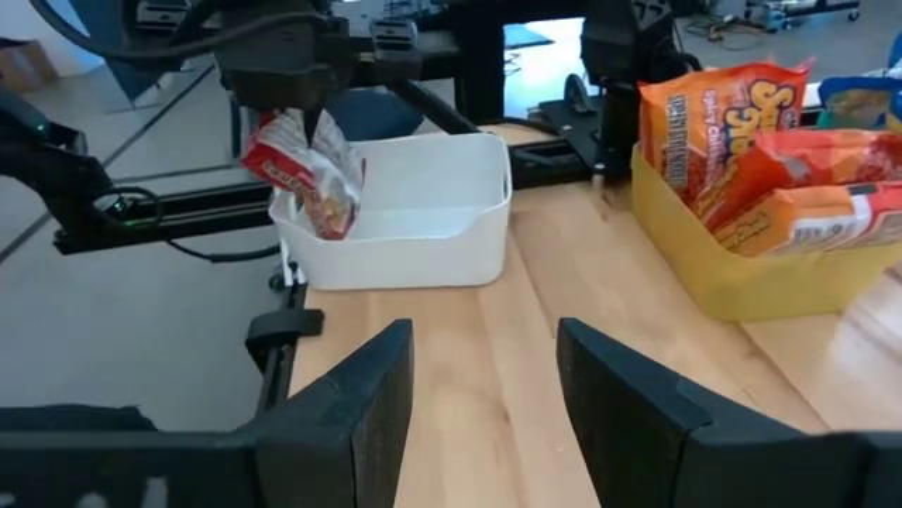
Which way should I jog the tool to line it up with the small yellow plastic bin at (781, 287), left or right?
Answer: right
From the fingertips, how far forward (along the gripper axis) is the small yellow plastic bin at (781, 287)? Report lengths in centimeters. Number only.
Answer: 18.4
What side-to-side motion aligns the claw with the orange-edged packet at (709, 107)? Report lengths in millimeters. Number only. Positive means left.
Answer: -190
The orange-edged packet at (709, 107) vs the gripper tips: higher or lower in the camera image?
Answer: higher
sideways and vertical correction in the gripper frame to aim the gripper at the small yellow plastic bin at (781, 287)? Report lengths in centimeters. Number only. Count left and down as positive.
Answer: (-21.4, 7.1)
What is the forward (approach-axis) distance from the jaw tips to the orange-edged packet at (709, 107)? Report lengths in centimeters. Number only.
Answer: 27.1
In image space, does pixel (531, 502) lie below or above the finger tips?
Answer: below
